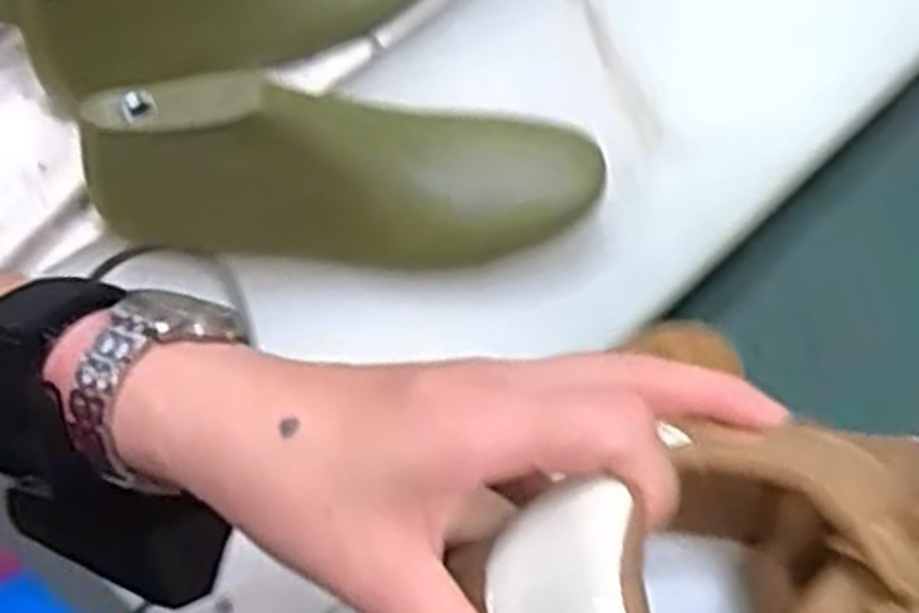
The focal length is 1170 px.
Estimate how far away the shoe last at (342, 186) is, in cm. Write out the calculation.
Edges: (79, 147), (602, 196)
Physical size ≈ 27.3 cm
Size in pixels = √((602 − 79)² + (196 − 147)²) = 525 px
Distance from the camera = focal length × physical size ÷ size in pixels = 1170 × 27.3 ÷ 525 = 60.8 cm
